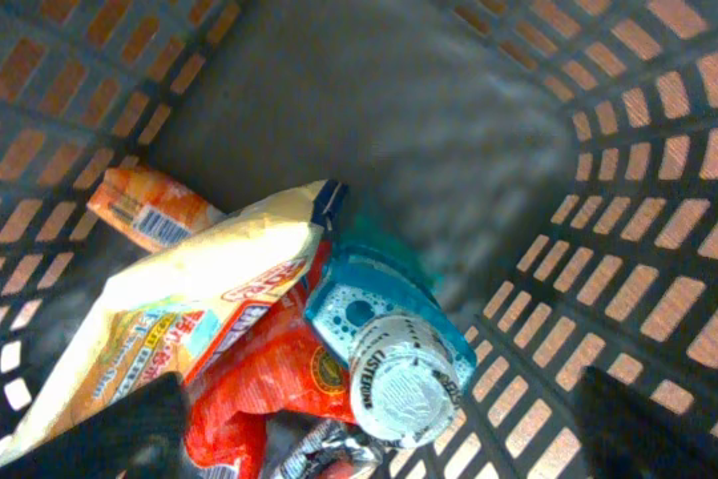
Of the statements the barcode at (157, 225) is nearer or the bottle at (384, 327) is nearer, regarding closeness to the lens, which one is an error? the barcode is nearer
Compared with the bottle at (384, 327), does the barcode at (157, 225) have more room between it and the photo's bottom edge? yes
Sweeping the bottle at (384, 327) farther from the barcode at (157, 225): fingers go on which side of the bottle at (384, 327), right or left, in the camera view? left
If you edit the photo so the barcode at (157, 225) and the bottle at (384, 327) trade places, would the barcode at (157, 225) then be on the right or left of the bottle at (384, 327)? right
